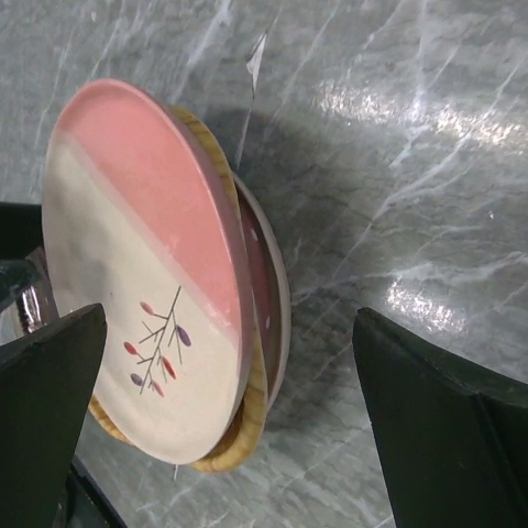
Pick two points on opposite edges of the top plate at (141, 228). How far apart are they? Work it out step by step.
Actual size ≈ 19.3 cm
Edge pixels: (107, 81), (191, 461)
Size in pixels = √((191 − 107)² + (461 − 81)²) = 389 px
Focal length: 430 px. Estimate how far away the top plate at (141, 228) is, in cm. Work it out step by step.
Distance from the camera = focal length × actual size / size in pixels = 430 × 19.3 / 389 = 21.3 cm
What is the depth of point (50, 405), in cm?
10.7
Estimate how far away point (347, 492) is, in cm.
22.6
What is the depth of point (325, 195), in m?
0.211
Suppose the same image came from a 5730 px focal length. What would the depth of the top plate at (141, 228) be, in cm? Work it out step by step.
Distance from the camera = focal length × actual size / size in pixels = 5730 × 19.3 / 389 = 284.3 cm
